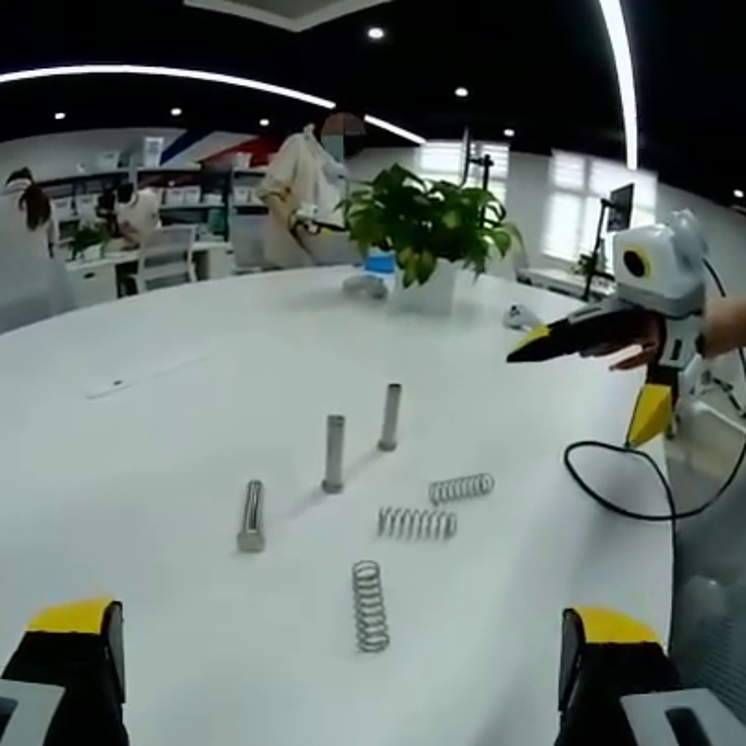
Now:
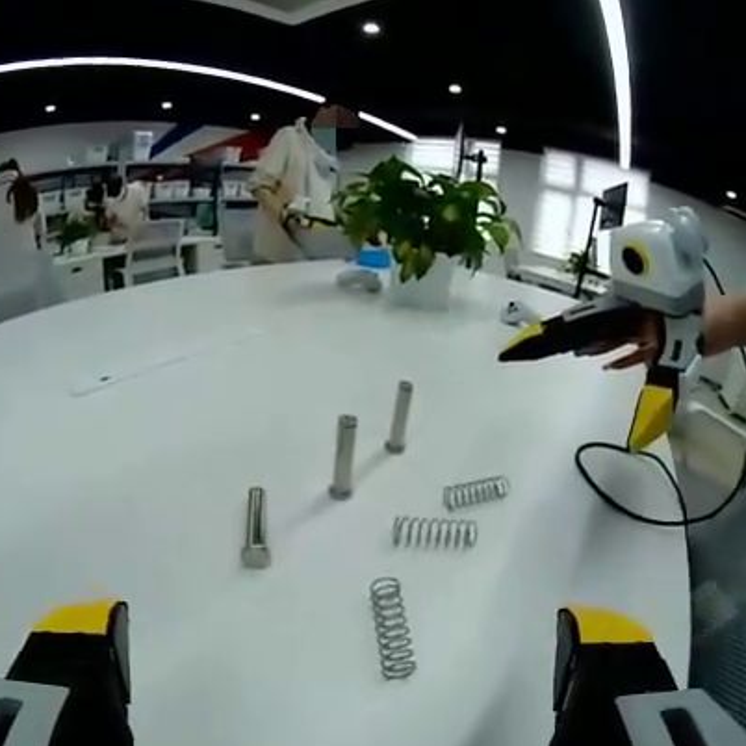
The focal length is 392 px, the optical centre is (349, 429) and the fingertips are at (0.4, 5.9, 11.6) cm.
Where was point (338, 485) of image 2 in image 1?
[330, 479]
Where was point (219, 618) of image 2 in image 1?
[215, 597]
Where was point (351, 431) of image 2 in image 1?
[340, 429]
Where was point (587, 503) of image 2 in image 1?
[572, 499]
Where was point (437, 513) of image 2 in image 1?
[420, 505]
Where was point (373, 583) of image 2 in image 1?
[355, 565]
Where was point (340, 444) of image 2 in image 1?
[330, 441]
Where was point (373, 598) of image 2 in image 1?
[354, 579]
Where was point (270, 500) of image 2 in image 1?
[267, 493]
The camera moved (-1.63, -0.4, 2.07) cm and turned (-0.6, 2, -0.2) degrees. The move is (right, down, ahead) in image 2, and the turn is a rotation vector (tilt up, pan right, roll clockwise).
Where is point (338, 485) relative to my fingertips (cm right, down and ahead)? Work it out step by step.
Same point in image 1: (330, 479)
Lens distortion: small
With the camera's turn undone = (330, 479) rotated by (0.6, -2, 0.2) degrees = (316, 475)
Shift in x = 316 - 338 = -22 px
Pixels from centre = 316 - 349 = -33 px
Depth = (focal length * move right - pixels from centre * move ahead) / shift = (392 * (-1.63) - (-33) * 2.07) / (-22) = (-638.96 - (-68.31)) / (-22) = -570.65 / (-22) = 25.9 cm
Right of the camera = (x - centre x) * depth / focal length = (338 - 349) * 25.9 / 392 = -0.7 cm
Down from the camera = (y - centre y) * depth / focal length = (485 - 429) * 25.9 / 392 = 3.7 cm
Offset = (right, down, depth) - fingertips = (-0.7, 3.7, 25.9) - (0.4, 5.9, 11.6) = (-1.1, -2.2, 14.3) cm
Between the fingers? no
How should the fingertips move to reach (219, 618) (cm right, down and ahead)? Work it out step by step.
Same point in image 1: (215, 597)
Lens distortion: too large to triangulate
Depth ~ 17.0 cm
Right of the camera ~ -6.4 cm
Down from the camera ~ 9.4 cm
Offset = (right, down, depth) - fingertips = (-6.4, 9.4, 17.0) - (0.4, 5.9, 11.6) = (-6.8, 3.5, 5.4) cm
Between the fingers? no
